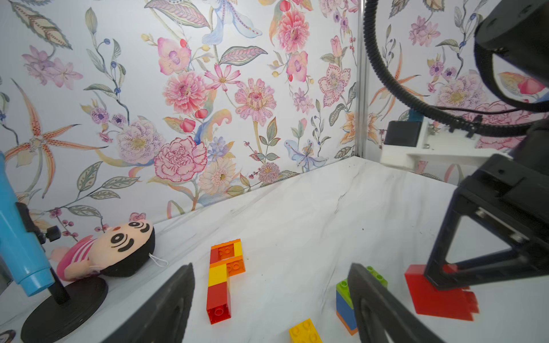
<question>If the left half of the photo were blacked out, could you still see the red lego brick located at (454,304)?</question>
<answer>yes</answer>
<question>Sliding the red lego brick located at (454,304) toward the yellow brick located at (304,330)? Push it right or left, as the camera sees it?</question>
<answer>left</answer>
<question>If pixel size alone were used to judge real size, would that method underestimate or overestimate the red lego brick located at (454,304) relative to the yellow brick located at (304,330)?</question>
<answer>overestimate</answer>
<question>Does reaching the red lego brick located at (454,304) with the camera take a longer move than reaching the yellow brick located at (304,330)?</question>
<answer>no</answer>
